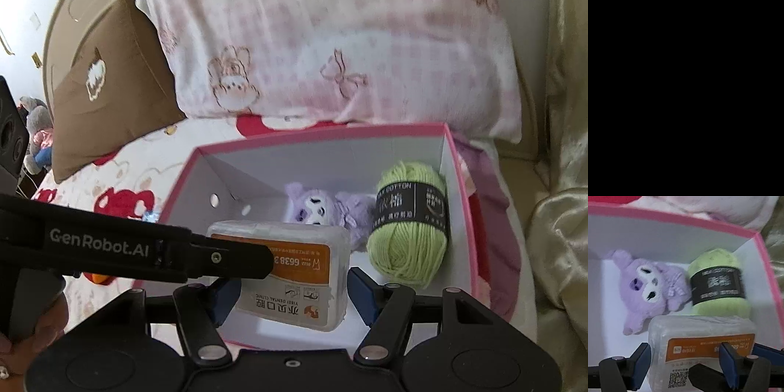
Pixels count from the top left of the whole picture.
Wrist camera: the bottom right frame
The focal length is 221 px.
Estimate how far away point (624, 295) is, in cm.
26.0
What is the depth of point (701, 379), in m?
0.14
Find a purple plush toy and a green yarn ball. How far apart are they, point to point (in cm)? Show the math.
Purple plush toy: pixel (648, 289), depth ≈ 26.1 cm
Green yarn ball: pixel (719, 283), depth ≈ 27.1 cm
Difference in the image plane ≈ 8.6 cm
Depth difference = 27.1 - 26.1 = 1.0 cm
Distance = √(difference in the image plane² + depth difference²) = √(8.6² + 1.0²) = 8.7 cm
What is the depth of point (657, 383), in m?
0.14
